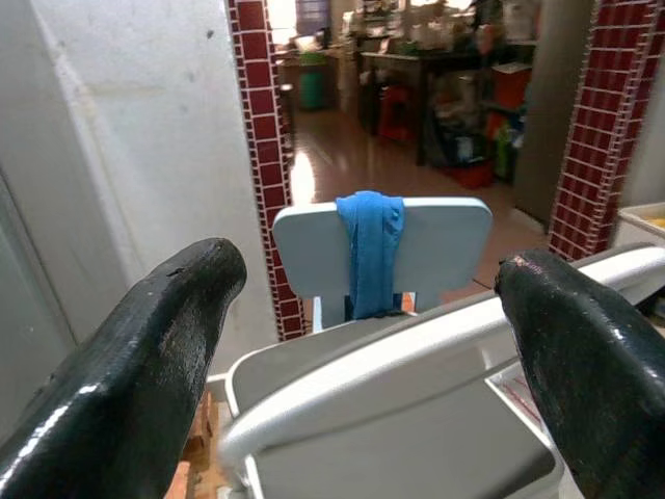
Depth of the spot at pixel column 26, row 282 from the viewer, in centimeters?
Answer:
65.0
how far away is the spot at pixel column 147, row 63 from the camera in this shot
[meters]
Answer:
0.807
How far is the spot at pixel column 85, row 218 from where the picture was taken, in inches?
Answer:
33.7
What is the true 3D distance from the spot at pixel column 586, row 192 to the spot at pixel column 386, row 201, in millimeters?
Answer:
828
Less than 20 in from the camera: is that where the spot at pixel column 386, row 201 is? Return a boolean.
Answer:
False
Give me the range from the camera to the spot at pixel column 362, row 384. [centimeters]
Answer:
22.9
